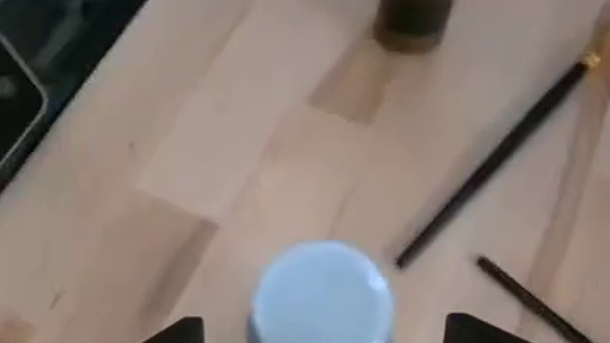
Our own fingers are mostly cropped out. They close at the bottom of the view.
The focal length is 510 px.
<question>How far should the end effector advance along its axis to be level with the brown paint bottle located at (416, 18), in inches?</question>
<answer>5.8 inches along the approach axis.</answer>
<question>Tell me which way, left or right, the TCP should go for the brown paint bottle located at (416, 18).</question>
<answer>Pretty sure it's right.</answer>
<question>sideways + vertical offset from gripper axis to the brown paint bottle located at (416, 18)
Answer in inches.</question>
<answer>It's 1.8 inches right and 2.8 inches up in the gripper's frame.</answer>
